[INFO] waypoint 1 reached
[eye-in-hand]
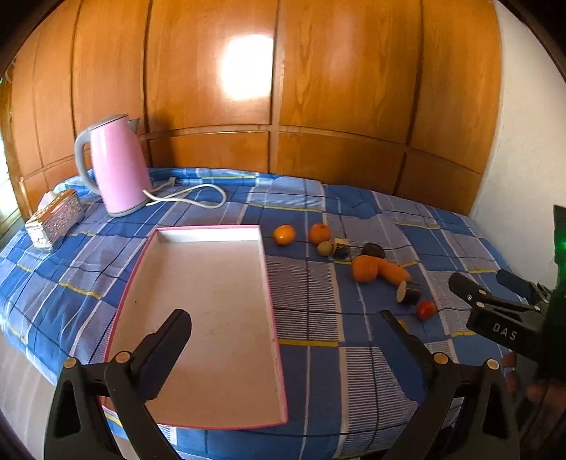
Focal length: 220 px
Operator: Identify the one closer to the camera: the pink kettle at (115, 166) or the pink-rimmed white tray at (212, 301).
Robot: the pink-rimmed white tray
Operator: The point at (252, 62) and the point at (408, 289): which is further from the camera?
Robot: the point at (252, 62)
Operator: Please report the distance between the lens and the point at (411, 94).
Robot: 406 millimetres
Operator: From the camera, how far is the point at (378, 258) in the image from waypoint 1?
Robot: 333 millimetres
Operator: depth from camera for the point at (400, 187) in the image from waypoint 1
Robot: 591 millimetres
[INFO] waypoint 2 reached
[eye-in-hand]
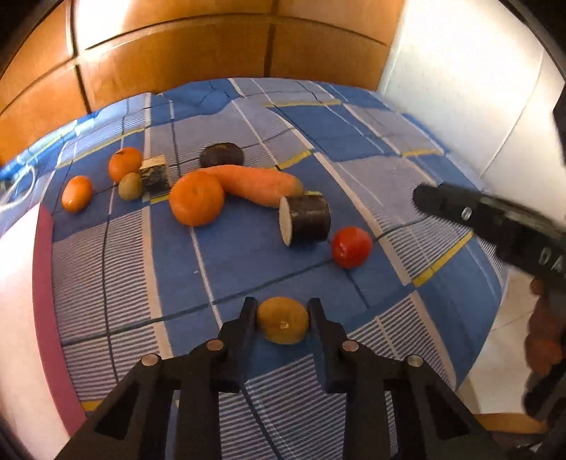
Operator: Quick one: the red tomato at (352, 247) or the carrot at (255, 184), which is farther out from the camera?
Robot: the carrot
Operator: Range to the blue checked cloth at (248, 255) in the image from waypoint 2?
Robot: 150 millimetres
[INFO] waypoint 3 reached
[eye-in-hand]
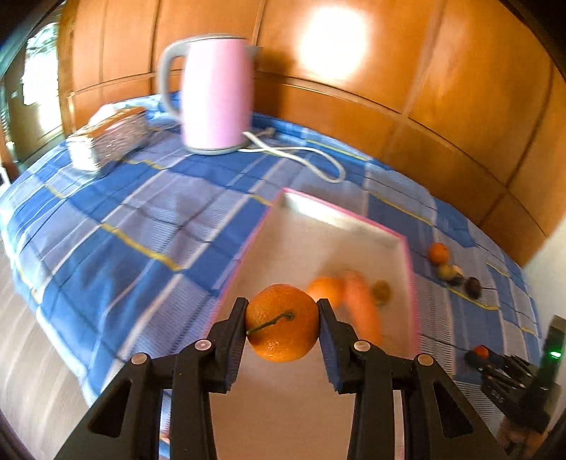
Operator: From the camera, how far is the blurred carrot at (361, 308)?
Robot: 181 millimetres
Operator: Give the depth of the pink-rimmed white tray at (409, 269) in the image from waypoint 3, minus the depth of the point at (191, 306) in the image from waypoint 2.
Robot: 113 millimetres
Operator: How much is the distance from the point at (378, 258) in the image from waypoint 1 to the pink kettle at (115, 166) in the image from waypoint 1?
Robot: 576 millimetres
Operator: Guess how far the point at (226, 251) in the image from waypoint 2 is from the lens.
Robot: 150 millimetres
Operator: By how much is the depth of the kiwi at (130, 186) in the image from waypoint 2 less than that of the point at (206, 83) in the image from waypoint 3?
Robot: 129 millimetres
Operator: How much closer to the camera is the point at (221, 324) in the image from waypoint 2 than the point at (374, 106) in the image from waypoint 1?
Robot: 330 millimetres
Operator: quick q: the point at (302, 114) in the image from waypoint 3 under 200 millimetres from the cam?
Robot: no
